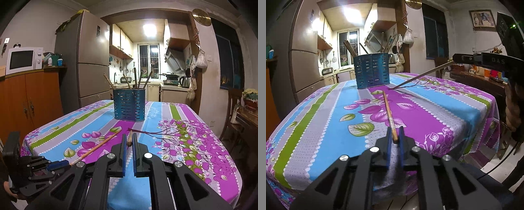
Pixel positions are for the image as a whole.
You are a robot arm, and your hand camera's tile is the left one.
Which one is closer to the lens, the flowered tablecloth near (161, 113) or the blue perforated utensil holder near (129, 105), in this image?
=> The blue perforated utensil holder
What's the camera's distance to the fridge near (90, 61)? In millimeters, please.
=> 922 mm
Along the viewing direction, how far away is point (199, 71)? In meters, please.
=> 1.040 m
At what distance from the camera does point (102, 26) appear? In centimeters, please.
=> 93.1 cm
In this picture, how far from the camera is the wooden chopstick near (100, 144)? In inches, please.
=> 10.8 in
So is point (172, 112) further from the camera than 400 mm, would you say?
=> Yes
